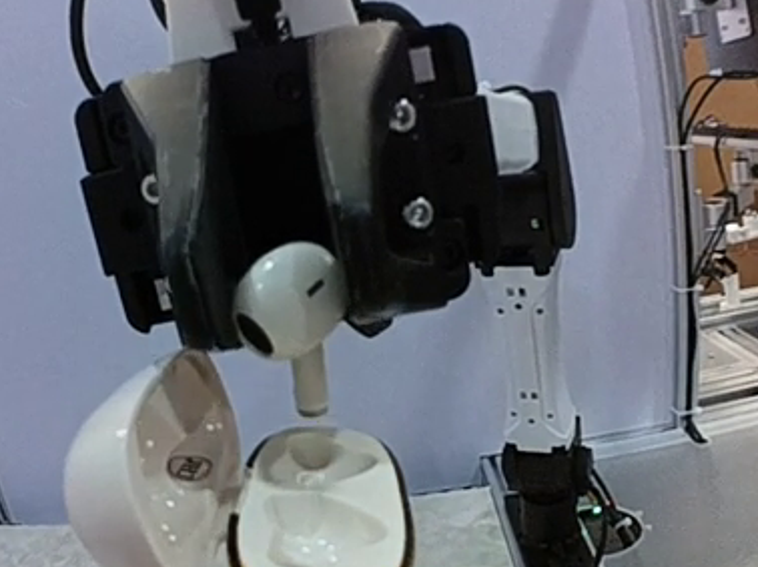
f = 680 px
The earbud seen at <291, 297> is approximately 1.8 centimeters in width.
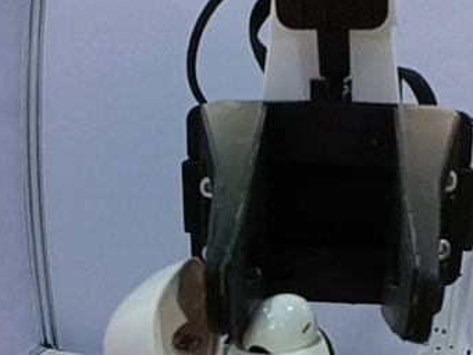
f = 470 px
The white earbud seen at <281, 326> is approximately 1.4 centimeters in width.
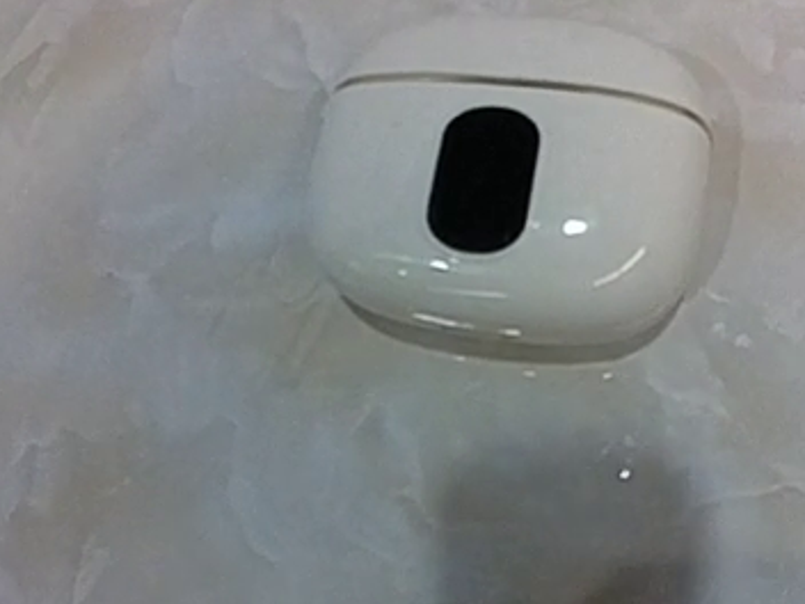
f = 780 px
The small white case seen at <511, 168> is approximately 5.0 centimeters in width.
